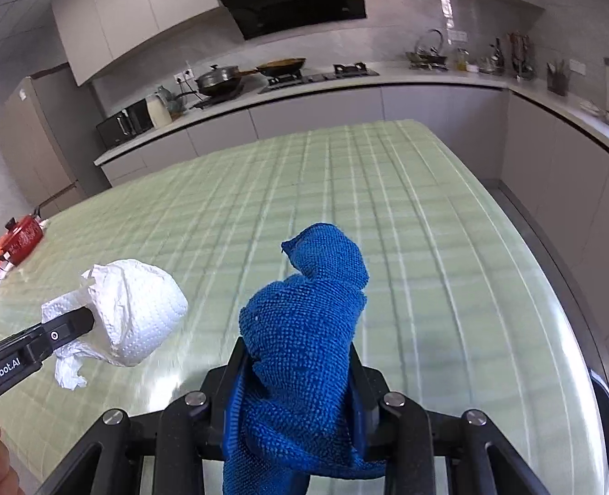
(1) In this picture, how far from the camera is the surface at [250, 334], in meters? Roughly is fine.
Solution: 0.10
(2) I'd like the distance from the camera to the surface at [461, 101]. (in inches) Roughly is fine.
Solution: 52
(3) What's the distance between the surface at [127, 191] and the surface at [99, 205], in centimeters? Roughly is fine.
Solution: 11
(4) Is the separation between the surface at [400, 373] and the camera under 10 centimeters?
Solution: No.
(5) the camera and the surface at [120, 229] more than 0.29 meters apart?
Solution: Yes.
